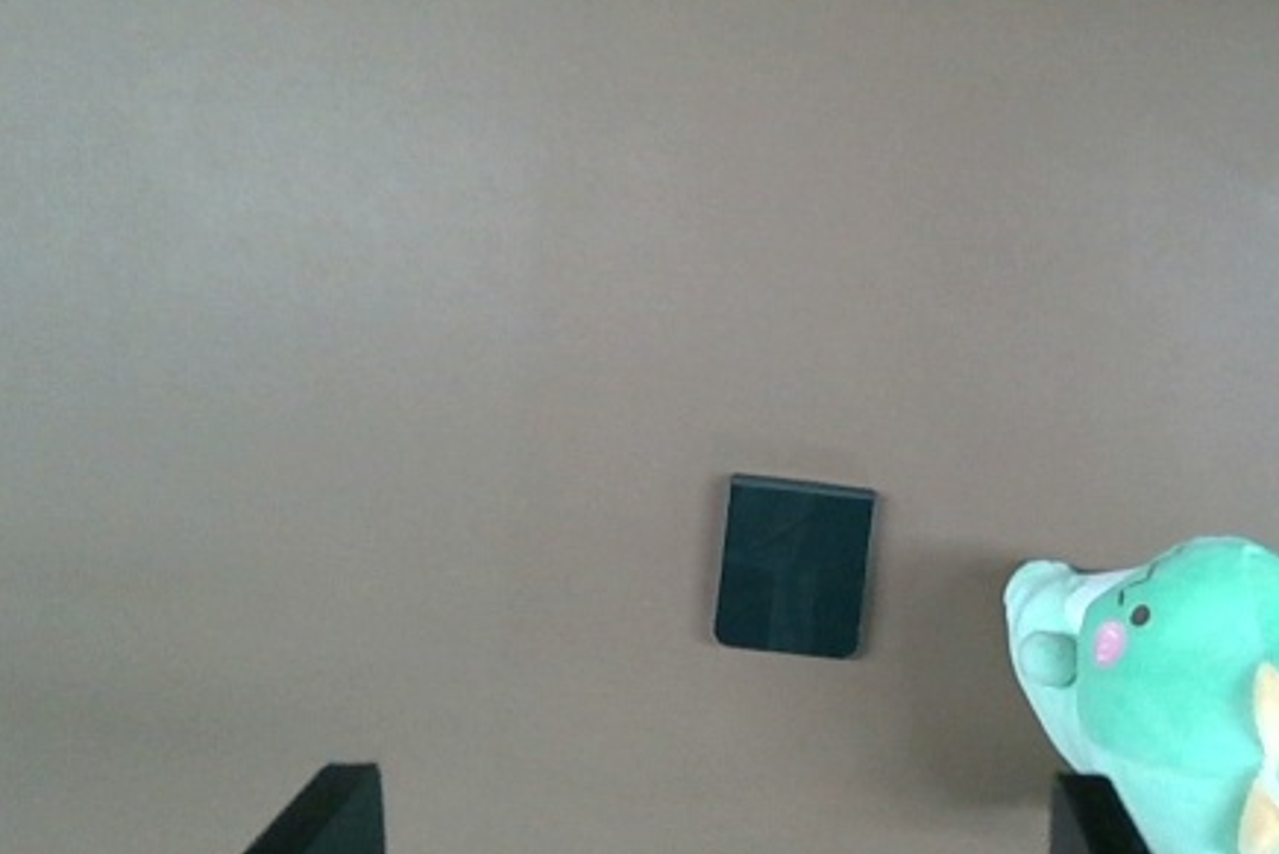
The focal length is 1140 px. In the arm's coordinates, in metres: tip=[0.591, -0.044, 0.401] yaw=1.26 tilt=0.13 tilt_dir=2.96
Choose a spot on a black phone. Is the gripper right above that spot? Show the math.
Black phone: pixel (796, 564)
Where the gripper would land: (788, 514)
Offset right in the picture: about 0.003 m
Offset up in the picture: about -0.025 m
Picture right, in the arm's axes = (cos(yaw), sin(yaw)) = (cos(1.26), sin(1.26)) = (0.306, 0.952)
Picture up, in the arm's axes = (-sin(yaw), cos(yaw)) = (-0.952, 0.306)
Move = offset right * picture right + offset up * picture up = 0.003 * (0.306, 0.952) + (-0.025) * (-0.952, 0.306) = (0.025, -0.005) m
Target = tip + move = (0.591, -0.044) + (0.025, -0.005) = (0.616, -0.049) m
Distance to move = sqrt(0.025^2 + (-0.005)^2) = 0.025 m
Lined up (within 0.02 m)? 0.025 >= 0.02, so no
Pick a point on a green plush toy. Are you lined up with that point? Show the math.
Green plush toy: pixel (1201, 705)
Where the gripper would land: (788, 514)
Offset right in the picture: about 0.146 m
Offset up in the picture: about -0.052 m
Picture right, in the arm's axes = (cos(yaw), sin(yaw)) = (cos(1.26), sin(1.26)) = (0.306, 0.952)
Picture up, in the arm's axes = (-sin(yaw), cos(yaw)) = (-0.952, 0.306)
Move = offset right * picture right + offset up * picture up = 0.146 * (0.306, 0.952) + (-0.052) * (-0.952, 0.306) = (0.094, 0.123) m
Target = tip + move = (0.591, -0.044) + (0.094, 0.123) = (0.685, 0.079) m
Distance to move = sqrt(0.094^2 + 0.123^2) = 0.155 m
Lined up (within 0.02 m)? 0.155 >= 0.02, so no
